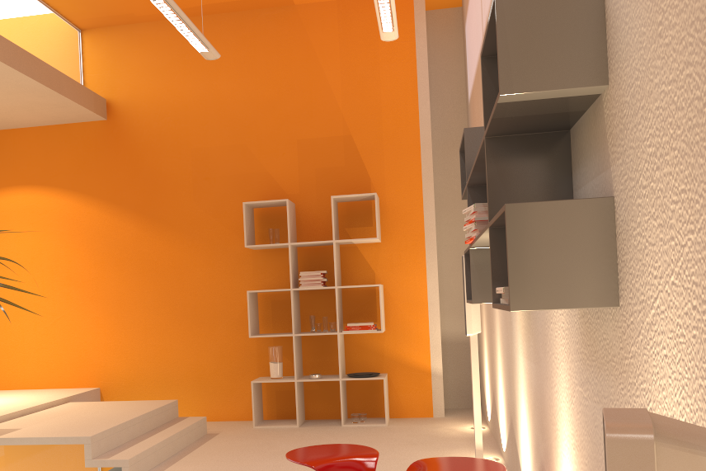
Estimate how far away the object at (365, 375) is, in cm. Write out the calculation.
Edges: (346, 375), (379, 374)
Actual size ≈ 29.0 cm
Size in pixels = √((379 - 346)² + (375 - 374)²) = 33 px
Focal length ≈ 730 px
Depth = focal length × actual size / size in pixels = 730 × 29.0 / 33 = 641.5 cm
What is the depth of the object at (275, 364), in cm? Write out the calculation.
Edges: (275, 346), (276, 378)
Actual size ≈ 29.0 cm
Size in pixels = √((276 - 275)² + (378 - 346)²) = 32 px
Depth = focal length × actual size / size in pixels = 730 × 29.0 / 32 = 661.6 cm
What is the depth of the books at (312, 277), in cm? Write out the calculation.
Edges: (300, 277), (325, 277)
Actual size ≈ 22.8 cm
Size in pixels = 325 - 300 = 25 px
Depth = focal length × actual size / size in pixels = 730 × 22.8 / 25 = 665.8 cm
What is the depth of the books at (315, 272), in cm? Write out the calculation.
Edges: (299, 273), (327, 272)
Actual size ≈ 24.7 cm
Size in pixels = √((327 - 299)² + (273 - 272)²) = 28 px
Depth = focal length × actual size / size in pixels = 730 × 24.7 / 28 = 644.0 cm
